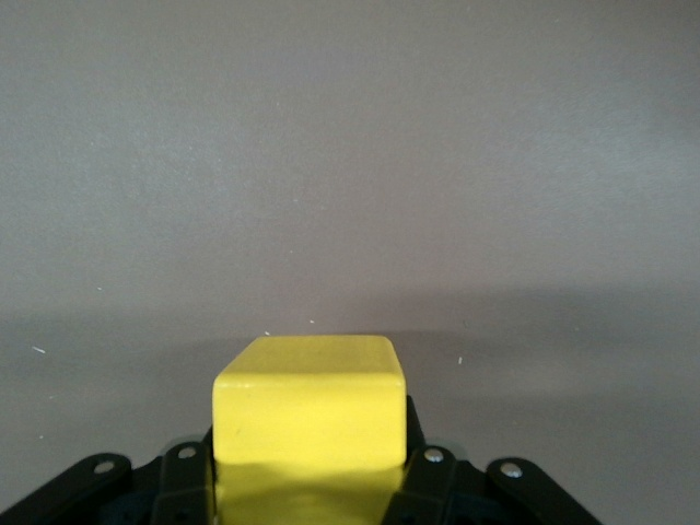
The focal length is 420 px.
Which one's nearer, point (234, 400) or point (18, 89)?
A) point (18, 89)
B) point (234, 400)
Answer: B)
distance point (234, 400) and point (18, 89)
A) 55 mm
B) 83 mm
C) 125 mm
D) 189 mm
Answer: D)
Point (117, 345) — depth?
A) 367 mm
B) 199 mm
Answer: B)
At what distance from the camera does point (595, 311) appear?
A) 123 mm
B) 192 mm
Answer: B)
